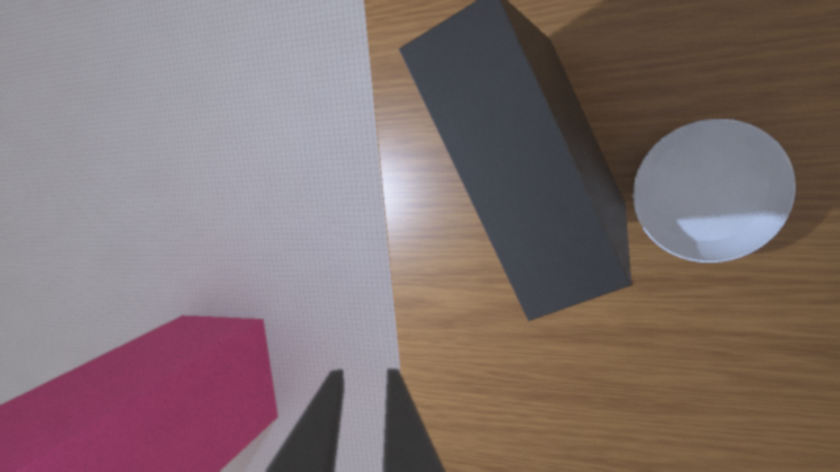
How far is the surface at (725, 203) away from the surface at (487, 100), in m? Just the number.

0.293

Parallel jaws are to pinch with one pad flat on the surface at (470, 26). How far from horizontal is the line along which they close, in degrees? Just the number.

90

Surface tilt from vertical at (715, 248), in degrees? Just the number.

33

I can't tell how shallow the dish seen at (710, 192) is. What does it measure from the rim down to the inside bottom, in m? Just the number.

0.023

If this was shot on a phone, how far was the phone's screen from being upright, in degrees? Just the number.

67

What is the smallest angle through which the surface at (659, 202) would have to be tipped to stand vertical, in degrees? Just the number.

90

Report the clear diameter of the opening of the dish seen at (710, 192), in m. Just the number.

0.113

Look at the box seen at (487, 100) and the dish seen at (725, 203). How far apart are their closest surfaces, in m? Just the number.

0.007

